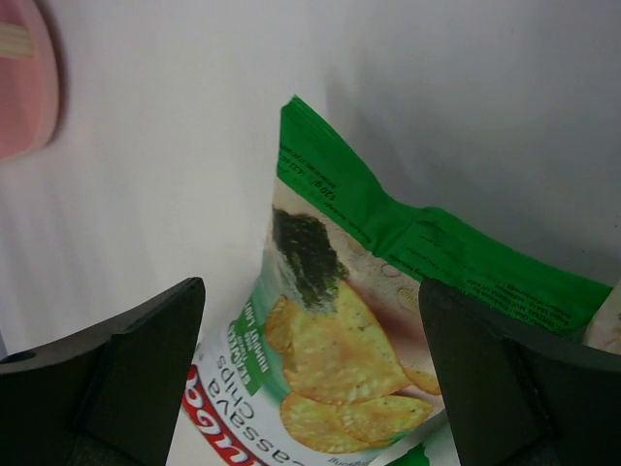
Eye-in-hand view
Between the point at (169, 413) and the point at (417, 154), which is at greater depth?
The point at (417, 154), it's more distant.
Work out how far the point at (422, 182) is from the camera's viewpoint. In cm, please.
Approximately 22.3 cm.
What's the range from the camera to the point at (28, 192) in cm?
Estimated at 49.6 cm.
What depth would a depth sensor at the camera report for the point at (160, 408) in cm?
I'd say 10.9 cm.
